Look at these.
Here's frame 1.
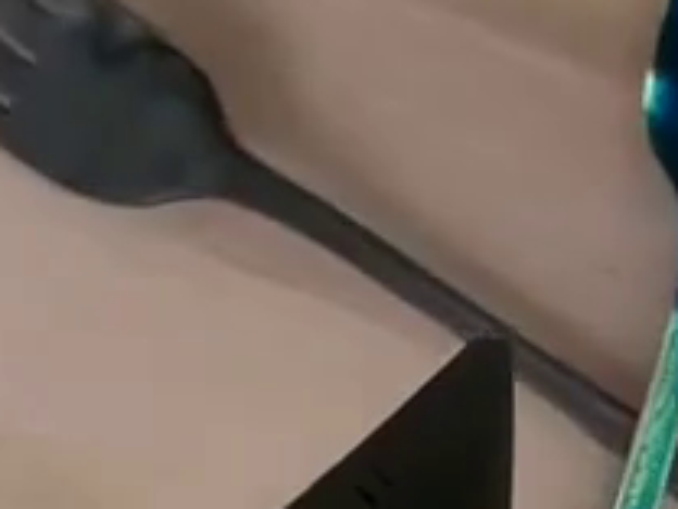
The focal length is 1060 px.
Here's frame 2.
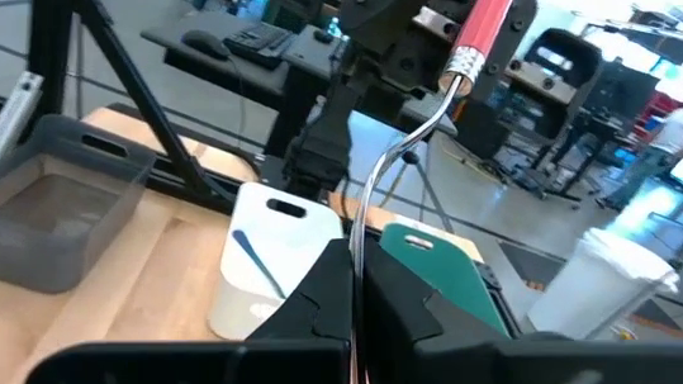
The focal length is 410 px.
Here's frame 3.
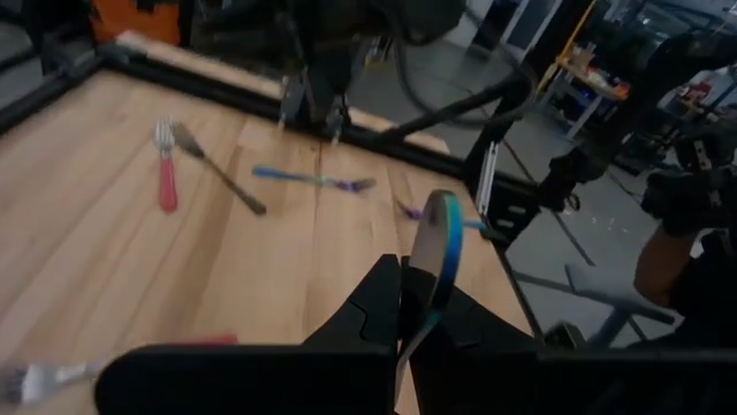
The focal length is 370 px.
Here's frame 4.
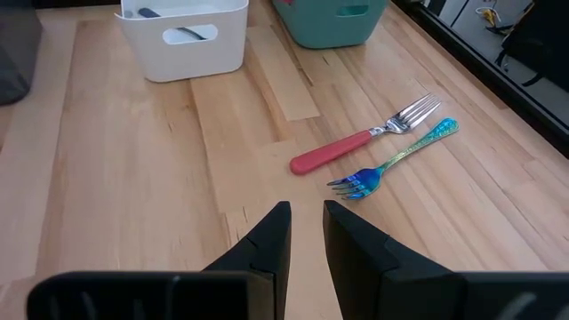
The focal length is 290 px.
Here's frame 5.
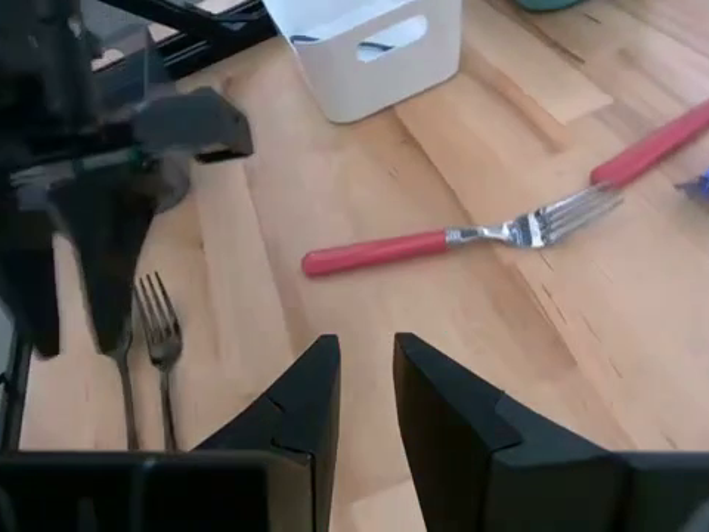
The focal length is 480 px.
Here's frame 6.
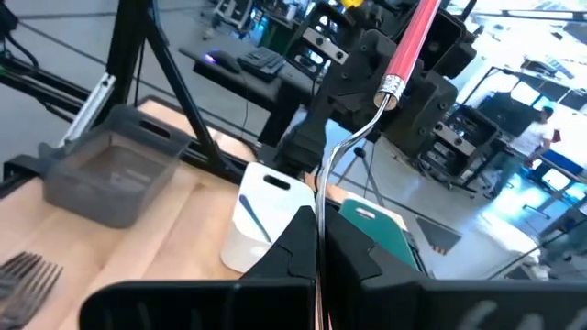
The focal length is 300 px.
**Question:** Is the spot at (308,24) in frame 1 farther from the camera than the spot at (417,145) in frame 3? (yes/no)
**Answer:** No.

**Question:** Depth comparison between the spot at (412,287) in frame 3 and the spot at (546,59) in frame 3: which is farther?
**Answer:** The spot at (546,59) in frame 3.

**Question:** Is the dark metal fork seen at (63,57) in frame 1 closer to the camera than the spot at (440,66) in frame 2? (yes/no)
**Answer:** Yes.

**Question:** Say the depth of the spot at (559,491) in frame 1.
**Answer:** 0.153 meters.

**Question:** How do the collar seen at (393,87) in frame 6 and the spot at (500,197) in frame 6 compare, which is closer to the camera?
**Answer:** The collar seen at (393,87) in frame 6.

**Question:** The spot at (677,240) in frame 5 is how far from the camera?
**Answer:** 0.279 meters.

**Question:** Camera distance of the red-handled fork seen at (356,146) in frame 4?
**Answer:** 0.303 meters.

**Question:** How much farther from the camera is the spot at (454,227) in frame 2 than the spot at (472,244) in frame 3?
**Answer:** 2.328 meters.

